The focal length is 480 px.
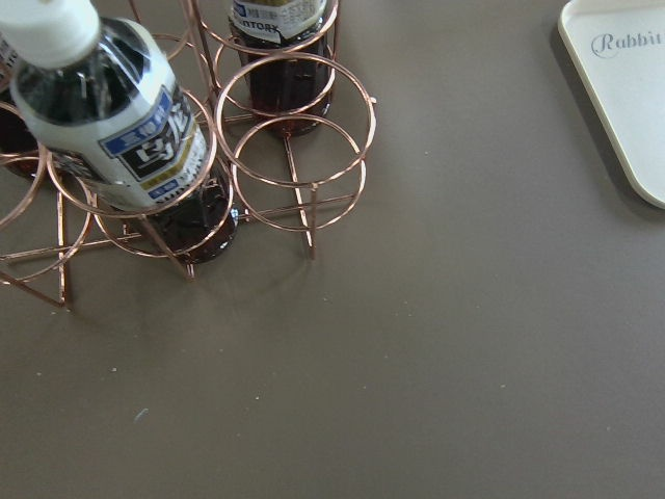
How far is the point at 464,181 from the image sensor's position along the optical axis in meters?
0.39

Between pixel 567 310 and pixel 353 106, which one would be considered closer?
pixel 567 310

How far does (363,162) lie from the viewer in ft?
1.16

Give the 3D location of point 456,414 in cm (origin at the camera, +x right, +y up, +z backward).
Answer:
(8.3, -10.9, -32.4)

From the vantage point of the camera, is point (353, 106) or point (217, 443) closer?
point (217, 443)

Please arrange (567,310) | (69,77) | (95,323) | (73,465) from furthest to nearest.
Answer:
1. (567,310)
2. (95,323)
3. (73,465)
4. (69,77)

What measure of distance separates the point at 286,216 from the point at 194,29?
14.2cm

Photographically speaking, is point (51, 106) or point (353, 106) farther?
point (353, 106)

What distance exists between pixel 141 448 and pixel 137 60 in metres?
0.24

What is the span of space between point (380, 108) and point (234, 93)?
0.12 metres

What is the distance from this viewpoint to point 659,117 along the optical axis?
418 mm

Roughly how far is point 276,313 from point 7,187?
227 mm

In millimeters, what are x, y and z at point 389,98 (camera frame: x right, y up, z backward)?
(48, 131, -412)

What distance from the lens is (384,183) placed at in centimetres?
38.3

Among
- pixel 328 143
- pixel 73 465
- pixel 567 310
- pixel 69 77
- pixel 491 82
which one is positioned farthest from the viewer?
pixel 491 82

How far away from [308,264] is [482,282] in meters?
0.13

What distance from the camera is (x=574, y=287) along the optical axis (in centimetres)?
36.0

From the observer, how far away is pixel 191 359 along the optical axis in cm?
32.7

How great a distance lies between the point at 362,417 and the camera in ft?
1.05

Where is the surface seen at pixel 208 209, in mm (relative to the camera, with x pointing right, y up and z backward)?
(-74, 26, -288)

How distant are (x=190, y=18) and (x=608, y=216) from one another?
1.097 ft

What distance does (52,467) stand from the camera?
300 mm

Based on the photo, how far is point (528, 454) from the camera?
317mm
